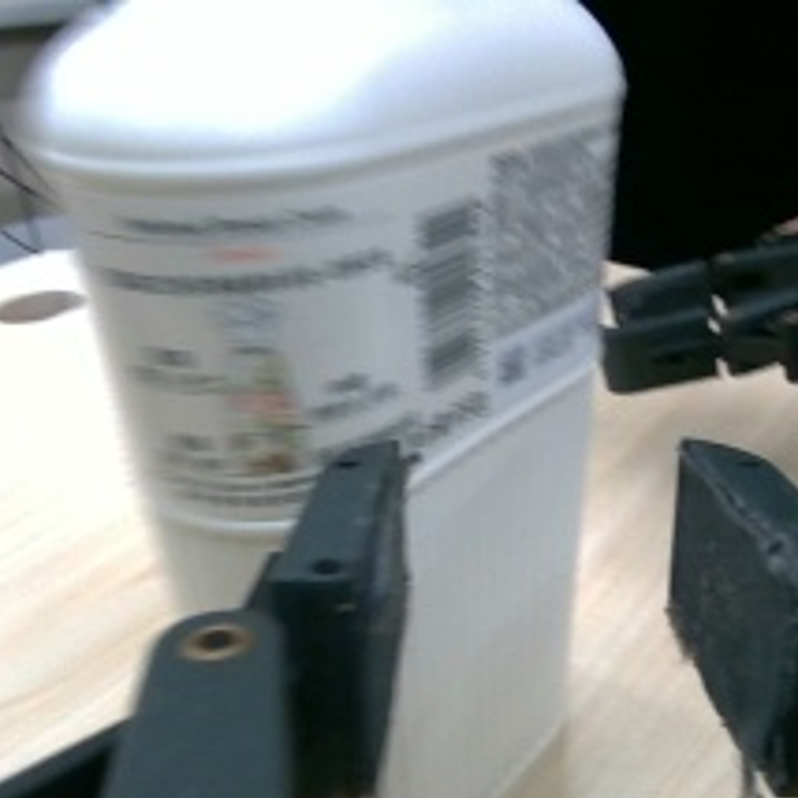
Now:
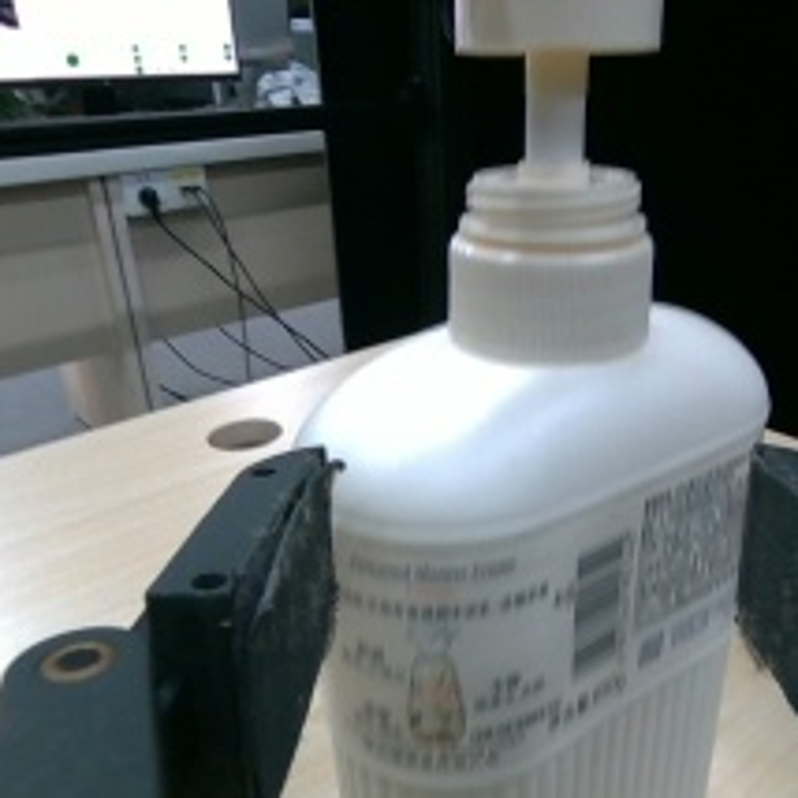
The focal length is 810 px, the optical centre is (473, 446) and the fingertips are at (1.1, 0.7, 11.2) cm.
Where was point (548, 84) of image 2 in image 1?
out of view
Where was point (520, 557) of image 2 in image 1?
[344, 206]
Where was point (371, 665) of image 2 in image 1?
[168, 375]
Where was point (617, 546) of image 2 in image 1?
[464, 214]
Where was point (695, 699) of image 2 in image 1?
[563, 438]
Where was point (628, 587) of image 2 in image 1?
[481, 275]
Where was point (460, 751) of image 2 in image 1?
[298, 477]
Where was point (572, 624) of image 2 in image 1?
[421, 312]
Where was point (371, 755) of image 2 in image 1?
[188, 503]
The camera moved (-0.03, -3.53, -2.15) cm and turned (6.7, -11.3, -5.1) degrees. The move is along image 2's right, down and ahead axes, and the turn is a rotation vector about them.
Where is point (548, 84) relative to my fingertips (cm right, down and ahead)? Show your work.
Match in image 1: out of view, so can't triangulate
Depth by eye: about 12.7 cm
Right of the camera = (x - centre x) * depth / focal length = (548 - 473) * 12.7 / 810 = 1.2 cm
Down from the camera = (y - centre y) * depth / focal length = (84 - 446) * 12.7 / 810 = -5.7 cm
From the fingertips = (right, down, depth) - fingertips = (1.2, -5.7, 12.7) - (1.1, 0.7, 11.2) = (0.1, -6.4, 1.5) cm
Between the fingers? no
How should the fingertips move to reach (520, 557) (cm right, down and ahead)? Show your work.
Match in image 1: (344, 206)
Lens distortion: small
With the camera's turn undone = (344, 206) rotated by (-6.7, 11.3, 5.1) degrees = (523, 305)
Disparity in y = 305 - 557 = -252 px
Pixels from centre = 305 - 446 = -141 px
Depth = (focal length * move down - pixels from centre * move ahead) / disparity = (810 * (-3.53) - (-141) * (-2.15)) / (-252) = (-2859.3 - 303.15) / (-252) = -3162.45 / (-252) = 12.5 cm
Right of the camera = (x - centre x) * depth / focal length = (520 - 473) * 12.5 / 810 = 0.7 cm
Down from the camera = (y - centre y) * depth / focal length = (557 - 446) * 12.5 / 810 = 1.7 cm
From the fingertips = (right, down, depth) - fingertips = (0.7, 1.7, 12.5) - (1.1, 0.7, 11.2) = (-0.4, 1.0, 1.3) cm
Between the fingers? maybe
